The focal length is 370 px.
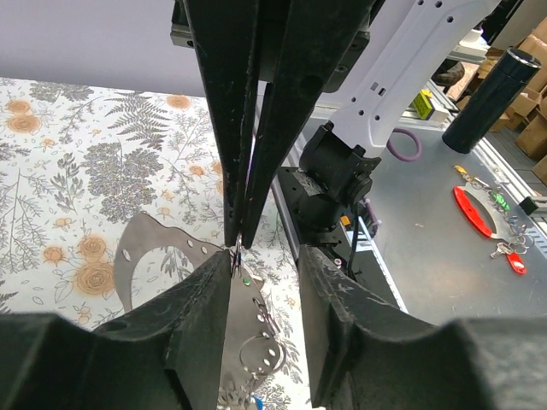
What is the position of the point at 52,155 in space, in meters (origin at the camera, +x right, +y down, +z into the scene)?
(-0.297, -0.066, 0.489)

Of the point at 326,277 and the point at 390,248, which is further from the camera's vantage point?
the point at 390,248

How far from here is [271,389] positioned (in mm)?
366

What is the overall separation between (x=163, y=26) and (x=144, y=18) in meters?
0.031

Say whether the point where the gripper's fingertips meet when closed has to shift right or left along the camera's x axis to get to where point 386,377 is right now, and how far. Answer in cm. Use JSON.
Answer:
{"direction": "right", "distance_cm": 1.7}

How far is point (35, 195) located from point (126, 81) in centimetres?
29.5

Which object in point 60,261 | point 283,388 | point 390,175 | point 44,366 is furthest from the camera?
point 390,175

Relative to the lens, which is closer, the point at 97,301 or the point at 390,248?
the point at 97,301

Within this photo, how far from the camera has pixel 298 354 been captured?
39.8 cm

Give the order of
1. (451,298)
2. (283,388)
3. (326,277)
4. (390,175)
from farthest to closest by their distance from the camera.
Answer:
(390,175) > (451,298) > (283,388) > (326,277)

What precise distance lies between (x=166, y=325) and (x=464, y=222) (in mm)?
668

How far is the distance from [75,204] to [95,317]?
155 millimetres

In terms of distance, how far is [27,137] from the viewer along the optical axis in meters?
0.500

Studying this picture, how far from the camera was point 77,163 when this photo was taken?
0.491 metres

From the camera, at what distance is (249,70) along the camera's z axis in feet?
0.363

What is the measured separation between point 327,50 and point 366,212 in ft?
1.619

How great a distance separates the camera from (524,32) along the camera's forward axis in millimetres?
3561

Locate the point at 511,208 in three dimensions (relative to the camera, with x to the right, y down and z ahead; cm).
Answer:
(46.1, 0.8, 70.8)

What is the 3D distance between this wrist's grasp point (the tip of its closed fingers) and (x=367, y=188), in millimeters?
309

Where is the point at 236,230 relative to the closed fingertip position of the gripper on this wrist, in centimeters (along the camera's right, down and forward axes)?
(-1.3, -1.0, 0.4)

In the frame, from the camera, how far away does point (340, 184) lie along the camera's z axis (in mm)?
425

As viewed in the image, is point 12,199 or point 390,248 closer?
point 12,199

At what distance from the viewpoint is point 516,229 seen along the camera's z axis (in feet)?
2.178

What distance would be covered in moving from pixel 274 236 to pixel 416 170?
0.359 meters

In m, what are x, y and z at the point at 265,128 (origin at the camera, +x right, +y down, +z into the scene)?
(-0.003, -0.026, 0.125)

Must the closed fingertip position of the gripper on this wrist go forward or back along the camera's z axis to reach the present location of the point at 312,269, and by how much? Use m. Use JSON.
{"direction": "back", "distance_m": 0.037}

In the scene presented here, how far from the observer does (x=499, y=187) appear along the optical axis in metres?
0.747
